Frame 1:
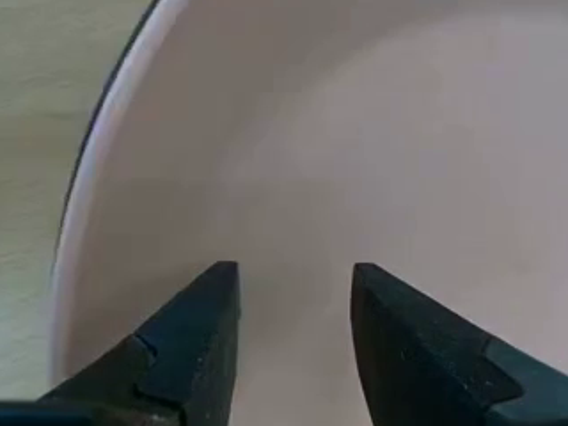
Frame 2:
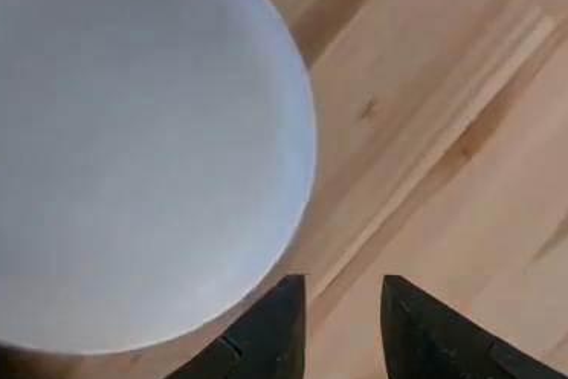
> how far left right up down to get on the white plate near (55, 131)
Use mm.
117 millimetres to the left, 16 millimetres up
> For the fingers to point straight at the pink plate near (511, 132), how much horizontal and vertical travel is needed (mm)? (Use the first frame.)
53 millimetres to the right, 21 millimetres up
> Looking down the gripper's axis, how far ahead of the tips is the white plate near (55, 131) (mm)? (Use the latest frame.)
113 millimetres
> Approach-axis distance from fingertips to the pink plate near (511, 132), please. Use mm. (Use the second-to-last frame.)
38 millimetres
